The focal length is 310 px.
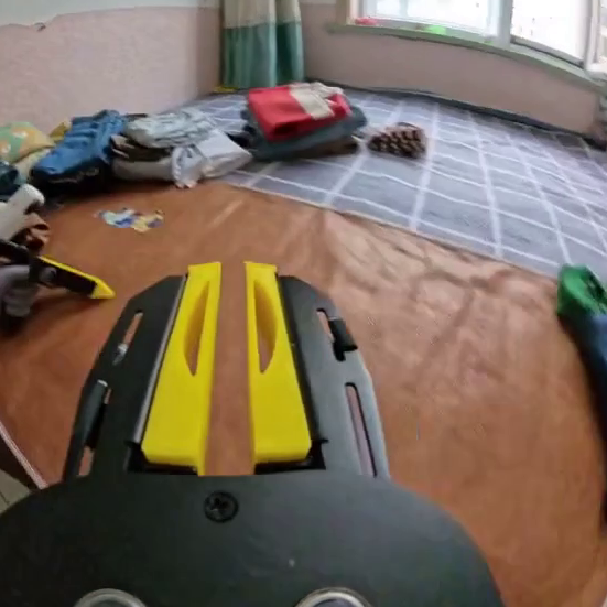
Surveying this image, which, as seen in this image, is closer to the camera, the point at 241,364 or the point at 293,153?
the point at 241,364

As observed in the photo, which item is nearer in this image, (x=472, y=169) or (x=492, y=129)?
(x=472, y=169)

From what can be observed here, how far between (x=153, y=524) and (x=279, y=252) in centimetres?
63.6

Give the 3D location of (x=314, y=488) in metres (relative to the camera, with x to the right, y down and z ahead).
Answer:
(0.003, 0.034, 0.053)

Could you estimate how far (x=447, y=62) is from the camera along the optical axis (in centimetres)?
167.4

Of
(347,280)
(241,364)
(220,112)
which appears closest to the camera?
(241,364)

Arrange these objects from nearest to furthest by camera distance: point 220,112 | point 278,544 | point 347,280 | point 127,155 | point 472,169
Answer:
point 278,544 < point 347,280 < point 127,155 < point 472,169 < point 220,112

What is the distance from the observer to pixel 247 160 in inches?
36.99

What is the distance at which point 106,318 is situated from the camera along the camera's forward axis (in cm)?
48.4

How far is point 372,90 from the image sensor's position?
196.0cm

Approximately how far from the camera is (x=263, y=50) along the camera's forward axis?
5.655 ft

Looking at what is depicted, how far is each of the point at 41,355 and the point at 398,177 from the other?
1.080m

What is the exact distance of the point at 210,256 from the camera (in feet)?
1.987

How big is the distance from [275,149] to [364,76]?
1638 mm

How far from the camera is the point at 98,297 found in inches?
19.90

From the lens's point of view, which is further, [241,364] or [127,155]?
[127,155]

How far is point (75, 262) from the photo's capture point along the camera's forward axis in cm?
57.3

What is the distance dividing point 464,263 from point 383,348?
33.8 centimetres

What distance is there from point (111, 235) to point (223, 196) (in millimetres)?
324

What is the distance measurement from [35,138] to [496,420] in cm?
158.8

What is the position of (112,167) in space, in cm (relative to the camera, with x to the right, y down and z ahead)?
(-60.2, -43.4, 80.3)

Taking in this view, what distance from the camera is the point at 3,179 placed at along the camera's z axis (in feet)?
1.614

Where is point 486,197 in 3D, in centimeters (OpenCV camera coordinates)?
(62.9, -33.3, 92.5)
